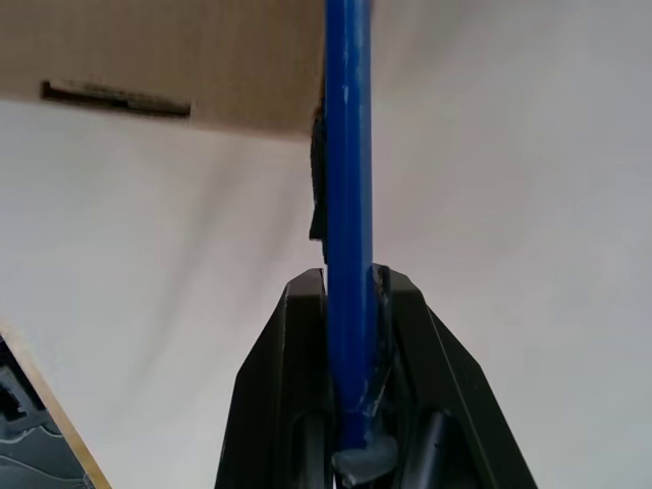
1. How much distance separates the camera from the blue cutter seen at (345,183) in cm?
approximately 6.8 centimeters
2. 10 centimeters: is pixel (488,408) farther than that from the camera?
no
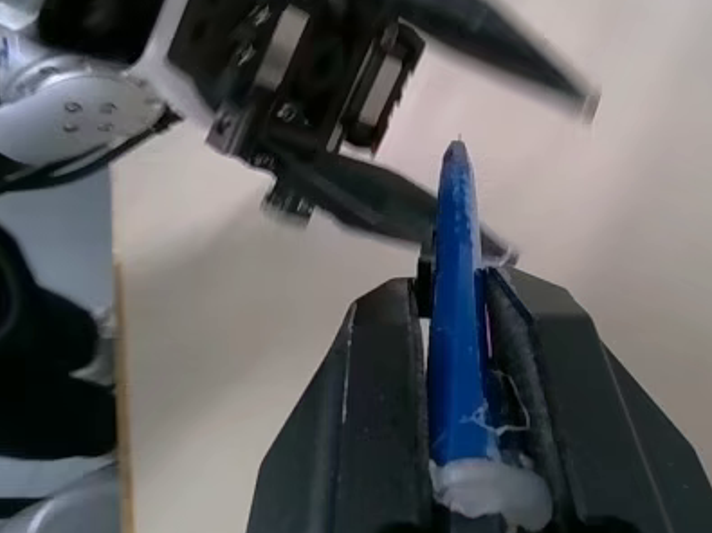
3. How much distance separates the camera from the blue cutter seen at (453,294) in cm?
approximately 7.8 centimeters
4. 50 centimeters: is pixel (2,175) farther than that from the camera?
no
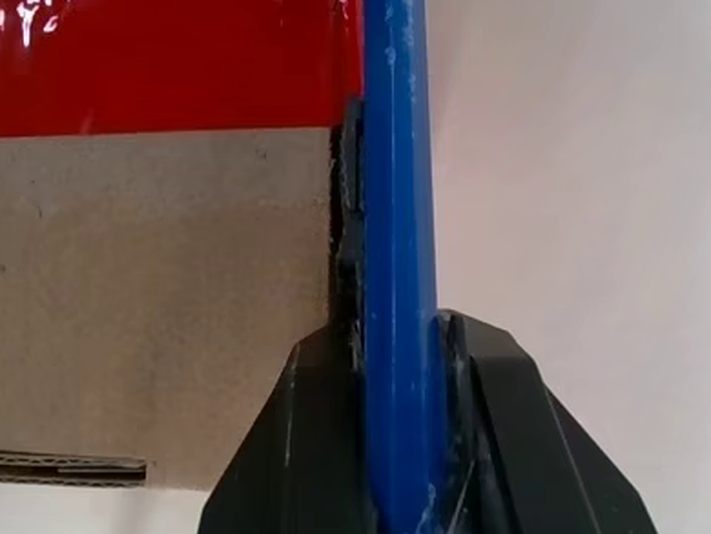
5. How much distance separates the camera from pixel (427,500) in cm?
approximately 6.5 centimeters
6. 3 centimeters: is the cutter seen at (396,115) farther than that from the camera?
yes
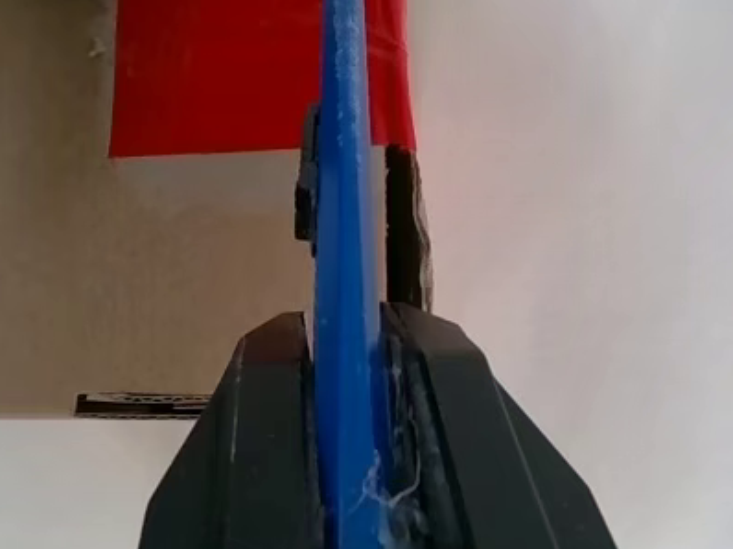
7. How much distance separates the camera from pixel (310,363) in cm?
approximately 7.5 centimeters
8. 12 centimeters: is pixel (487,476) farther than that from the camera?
no
